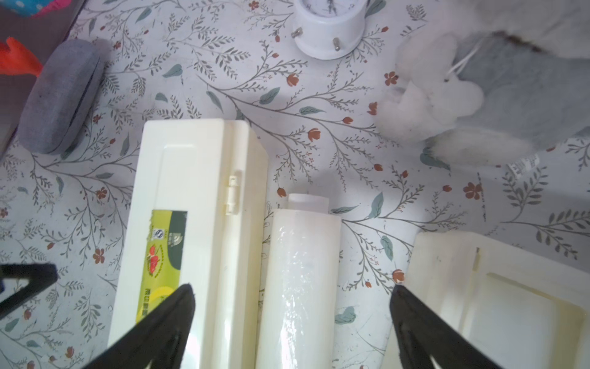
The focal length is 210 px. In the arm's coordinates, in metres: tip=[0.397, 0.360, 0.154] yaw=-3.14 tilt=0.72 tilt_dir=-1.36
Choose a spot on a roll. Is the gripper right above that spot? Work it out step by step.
Roll: pixel (300, 271)
Spot straight below the gripper: (310, 270)
Error right in the picture ~ -0.008 m
Error up in the picture ~ 0.000 m
Picture right, in the arm's axes = (cos(yaw), sin(yaw)) = (cos(-3.14), sin(-3.14)) = (-1.000, -0.002)
Picture up, in the arm's axes = (-sin(yaw), cos(yaw)) = (0.002, -1.000)
Move = error right * picture right + error up * picture up = -0.008 * (-1.000, -0.002) + 0.000 * (0.002, -1.000) = (0.008, 0.000) m
Goal = tip + move = (0.397, 0.360) + (0.008, 0.000) = (0.405, 0.360) m
Distance to move = sqrt(0.008**2 + 0.000**2) = 0.008 m
Lined up (within 0.02 m)? 0.008 < 0.02, so yes
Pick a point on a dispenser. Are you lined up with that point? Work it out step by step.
Dispenser: pixel (198, 192)
Spot straight below the gripper: (310, 270)
Error right in the picture ~ -0.082 m
Error up in the picture ~ 0.056 m
Picture right, in the arm's axes = (cos(yaw), sin(yaw)) = (cos(-3.14), sin(-3.14)) = (-1.000, -0.002)
Picture up, in the arm's axes = (-sin(yaw), cos(yaw)) = (0.002, -1.000)
Move = error right * picture right + error up * picture up = -0.082 * (-1.000, -0.002) + 0.056 * (0.002, -1.000) = (0.082, -0.056) m
Goal = tip + move = (0.397, 0.360) + (0.082, -0.056) = (0.479, 0.304) m
Distance to move = sqrt(0.082**2 + (-0.056)**2) = 0.099 m
Lined up (within 0.02 m)? 0.099 >= 0.02, so no
